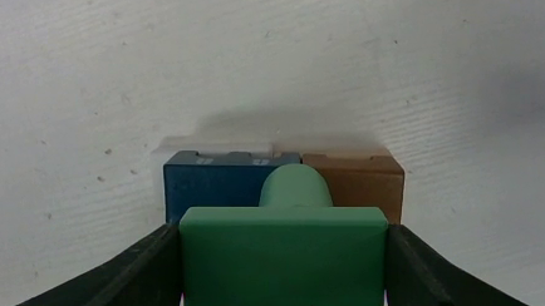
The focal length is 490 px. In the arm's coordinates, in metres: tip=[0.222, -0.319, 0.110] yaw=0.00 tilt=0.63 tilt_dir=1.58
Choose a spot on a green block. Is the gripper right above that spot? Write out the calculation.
Green block: at (281, 277)
Where the gripper would land: (279, 258)
Gap right in the image ~ 0.001 m
Gap up in the image ~ -0.003 m
Image right, in the arm's axes = (cos(yaw), sin(yaw)) = (cos(0.00), sin(0.00)) = (1.000, 0.000)
Image up, in the arm's axes = (-sin(yaw), cos(yaw)) = (0.000, 1.000)
Move = gap right * image right + gap up * image up = 0.001 * (1.000, 0.000) + (-0.003) * (0.000, 1.000) = (0.001, -0.003) m
New position = tip + move = (0.222, -0.319) + (0.001, -0.003) = (0.223, -0.322) m
Distance to move = sqrt(0.001**2 + (-0.003)**2) = 0.003 m
Lined up (within 0.02 m)? 0.003 < 0.02, so yes
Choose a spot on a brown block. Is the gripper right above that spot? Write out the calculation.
Brown block: at (362, 184)
Where the gripper would land: (279, 258)
Gap right in the image ~ 0.034 m
Gap up in the image ~ 0.007 m
Image right, in the arm's axes = (cos(yaw), sin(yaw)) = (cos(0.00), sin(0.00)) = (1.000, 0.000)
Image up, in the arm's axes = (-sin(yaw), cos(yaw)) = (0.000, 1.000)
Move = gap right * image right + gap up * image up = 0.034 * (1.000, 0.000) + 0.007 * (0.000, 1.000) = (0.034, 0.007) m
New position = tip + move = (0.222, -0.319) + (0.034, 0.007) = (0.256, -0.312) m
Distance to move = sqrt(0.034**2 + 0.007**2) = 0.035 m
Lined up (within 0.02 m)? 0.035 >= 0.02, so no
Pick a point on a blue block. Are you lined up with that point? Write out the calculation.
Blue block: at (211, 181)
Where the gripper would land: (279, 258)
Gap right in the image ~ -0.033 m
Gap up in the image ~ 0.008 m
Image right, in the arm's axes = (cos(yaw), sin(yaw)) = (cos(0.00), sin(0.00)) = (1.000, 0.000)
Image up, in the arm's axes = (-sin(yaw), cos(yaw)) = (0.000, 1.000)
Move = gap right * image right + gap up * image up = -0.033 * (1.000, 0.000) + 0.008 * (0.000, 1.000) = (-0.033, 0.008) m
New position = tip + move = (0.222, -0.319) + (-0.033, 0.008) = (0.189, -0.311) m
Distance to move = sqrt((-0.033)**2 + 0.008**2) = 0.034 m
Lined up (within 0.02 m)? 0.034 >= 0.02, so no
